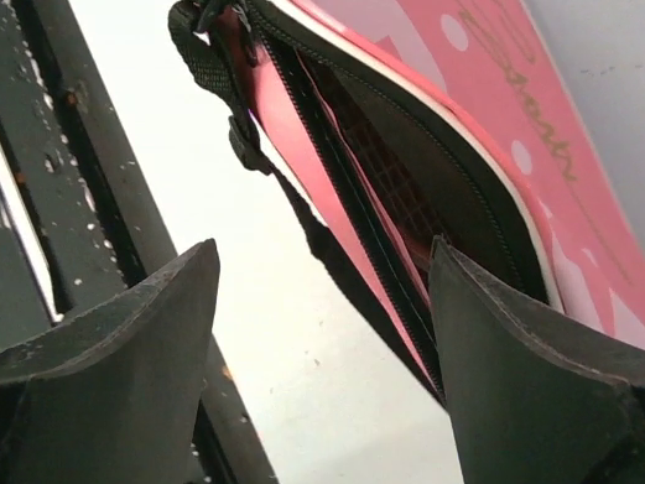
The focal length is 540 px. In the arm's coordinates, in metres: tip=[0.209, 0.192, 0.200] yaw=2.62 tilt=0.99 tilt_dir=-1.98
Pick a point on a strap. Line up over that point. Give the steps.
Strap: at (204, 53)
Where the gripper would land: (372, 245)
Error right in the image ≈ -0.038 m
Error up in the image ≈ 0.061 m
Image right, in the arm's axes = (cos(yaw), sin(yaw)) = (cos(2.62), sin(2.62)) = (-0.867, 0.498)
Image up, in the arm's axes = (-sin(yaw), cos(yaw)) = (-0.498, -0.867)
Move = error right · image right + error up · image up = -0.038 · (-0.867, 0.498) + 0.061 · (-0.498, -0.867) = (0.003, -0.072) m
Target = tip + move = (0.209, 0.192) + (0.003, -0.072) = (0.212, 0.120) m
Distance to move = √(0.003² + (-0.072)²) = 0.072 m
Lined up already (within 0.02 m)? 0.072 ≥ 0.02, so no
